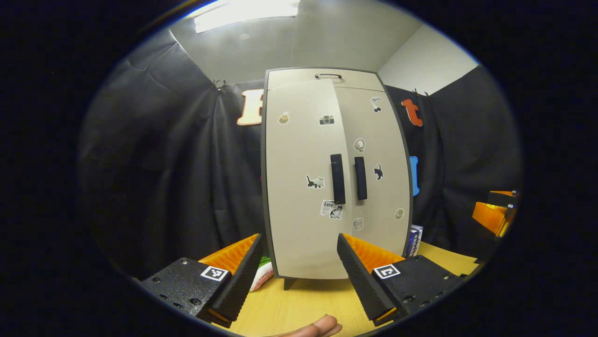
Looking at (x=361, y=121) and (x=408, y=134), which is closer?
(x=361, y=121)

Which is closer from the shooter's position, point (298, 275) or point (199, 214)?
point (298, 275)

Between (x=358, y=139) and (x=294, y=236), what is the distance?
40.1 cm

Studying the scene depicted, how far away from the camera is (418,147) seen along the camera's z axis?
2.733ft

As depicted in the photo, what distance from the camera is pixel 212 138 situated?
0.776 m

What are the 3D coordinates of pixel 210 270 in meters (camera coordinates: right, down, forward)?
(-0.057, 0.072, 0.061)

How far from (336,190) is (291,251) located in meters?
0.256

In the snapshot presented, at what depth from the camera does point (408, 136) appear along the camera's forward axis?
0.841 meters

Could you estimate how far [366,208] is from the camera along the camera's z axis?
42.9 cm

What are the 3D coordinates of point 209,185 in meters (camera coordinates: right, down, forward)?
(-0.485, 0.090, 0.698)

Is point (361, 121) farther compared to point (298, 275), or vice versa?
point (361, 121)

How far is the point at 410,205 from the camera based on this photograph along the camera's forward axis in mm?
421

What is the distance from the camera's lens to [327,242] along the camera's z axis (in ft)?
1.193

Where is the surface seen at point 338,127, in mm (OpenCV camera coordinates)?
(104, -128, 370)

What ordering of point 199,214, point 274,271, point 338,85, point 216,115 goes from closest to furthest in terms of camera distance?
1. point 274,271
2. point 338,85
3. point 199,214
4. point 216,115

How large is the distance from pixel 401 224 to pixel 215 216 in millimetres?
878

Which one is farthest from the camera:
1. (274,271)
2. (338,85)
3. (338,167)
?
(338,85)

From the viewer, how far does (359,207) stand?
0.430 meters

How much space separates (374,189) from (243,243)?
43.5 cm

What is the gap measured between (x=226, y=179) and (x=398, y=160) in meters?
0.856

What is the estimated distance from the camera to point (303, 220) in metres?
0.391

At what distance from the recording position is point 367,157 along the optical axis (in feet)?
1.477

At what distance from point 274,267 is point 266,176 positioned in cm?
37.0
